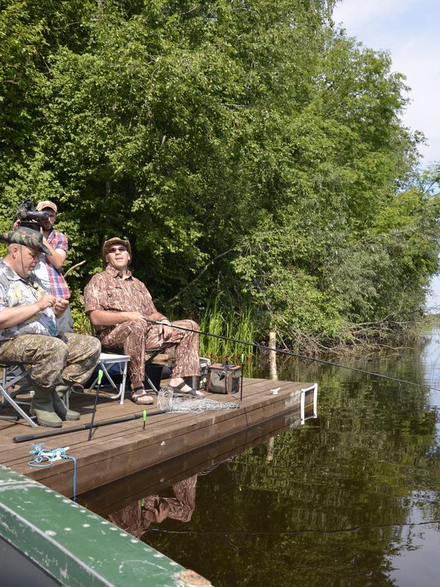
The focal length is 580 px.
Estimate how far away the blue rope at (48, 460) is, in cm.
344.5
